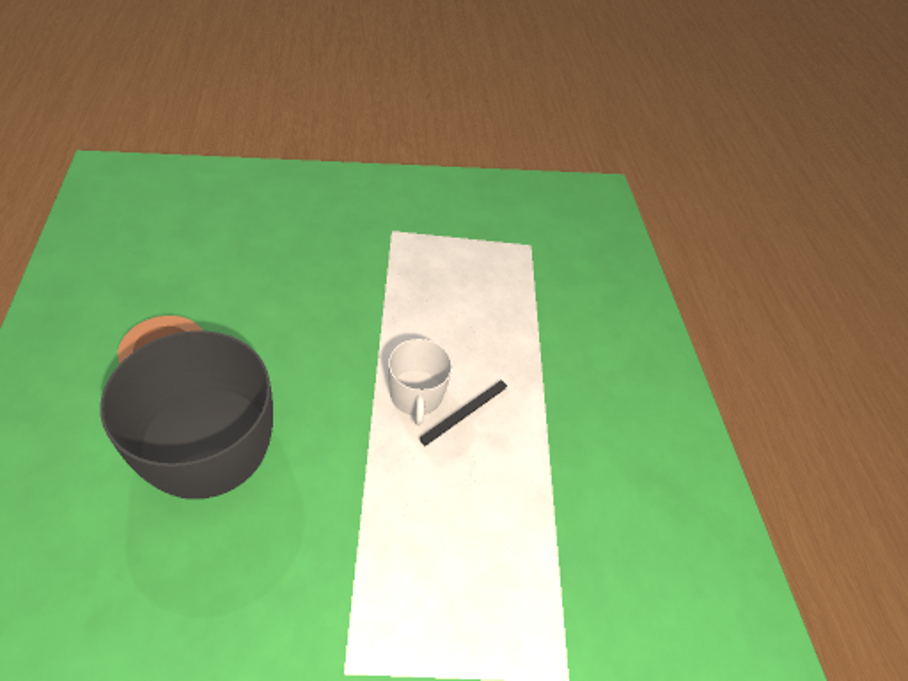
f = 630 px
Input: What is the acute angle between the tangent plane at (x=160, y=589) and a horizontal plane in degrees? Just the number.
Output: 0
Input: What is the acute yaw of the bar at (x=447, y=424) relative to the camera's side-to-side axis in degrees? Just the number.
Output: 41
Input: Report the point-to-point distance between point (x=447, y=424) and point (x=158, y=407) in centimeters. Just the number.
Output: 38.0
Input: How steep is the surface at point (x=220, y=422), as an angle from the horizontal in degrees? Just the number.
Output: 0
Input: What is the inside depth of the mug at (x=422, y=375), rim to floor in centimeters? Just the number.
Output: 6.9
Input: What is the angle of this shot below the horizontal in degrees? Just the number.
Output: 52
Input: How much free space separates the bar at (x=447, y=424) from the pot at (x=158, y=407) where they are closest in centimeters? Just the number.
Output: 19.1
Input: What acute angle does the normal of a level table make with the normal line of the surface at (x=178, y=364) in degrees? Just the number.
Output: 85
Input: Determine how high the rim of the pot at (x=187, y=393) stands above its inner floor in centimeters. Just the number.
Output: 11.3
